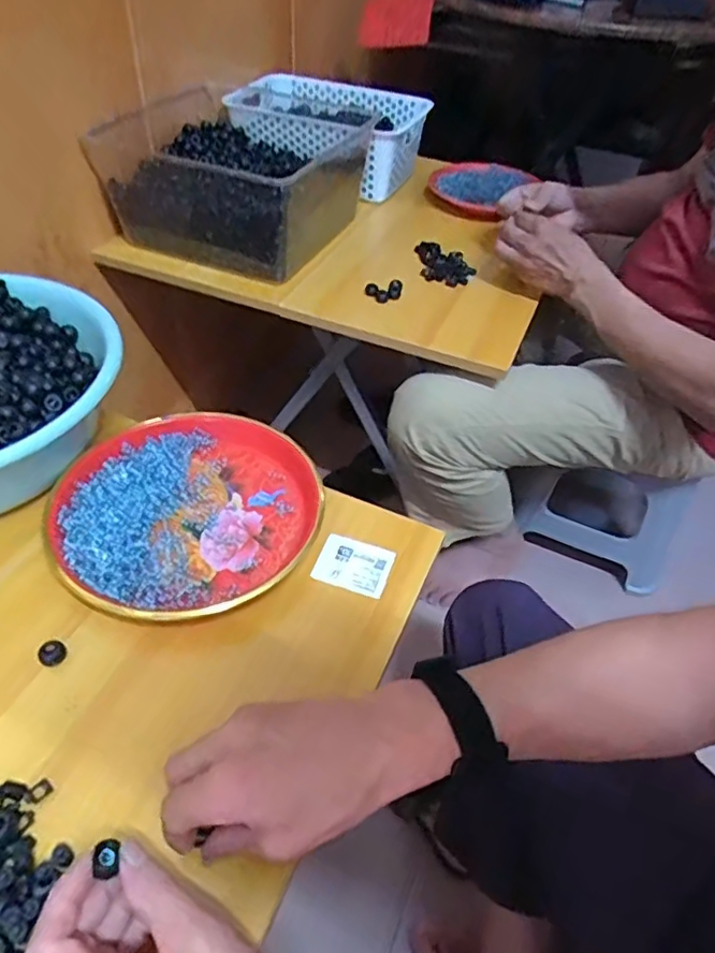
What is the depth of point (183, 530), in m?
0.517
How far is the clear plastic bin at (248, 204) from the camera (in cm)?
90.7
